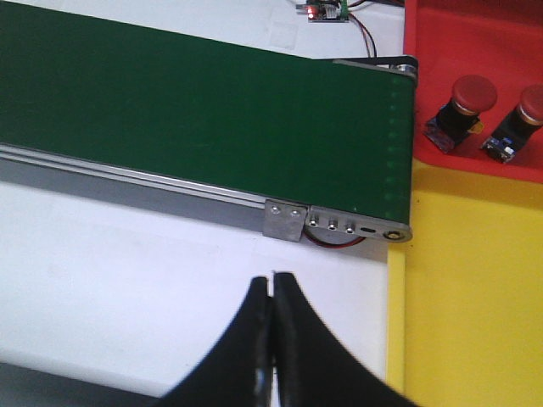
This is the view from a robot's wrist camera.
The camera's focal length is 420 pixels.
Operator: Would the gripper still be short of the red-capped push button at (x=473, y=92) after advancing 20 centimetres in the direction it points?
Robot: Yes
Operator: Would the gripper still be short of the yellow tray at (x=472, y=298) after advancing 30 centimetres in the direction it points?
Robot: No
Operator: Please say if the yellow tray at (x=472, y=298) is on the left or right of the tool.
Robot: It's right for the yellow tray at (x=472, y=298).
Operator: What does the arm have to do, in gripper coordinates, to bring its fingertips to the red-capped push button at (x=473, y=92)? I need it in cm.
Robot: It's 17.1 centimetres to the right, 2.5 centimetres up and 27.3 centimetres forward in the gripper's frame.
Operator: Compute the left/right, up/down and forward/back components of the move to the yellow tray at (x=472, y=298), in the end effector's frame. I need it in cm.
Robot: In the gripper's own frame, the offset from the fingertips to the yellow tray at (x=472, y=298) is 16.9 centimetres to the right, 14.0 centimetres down and 20.9 centimetres forward.
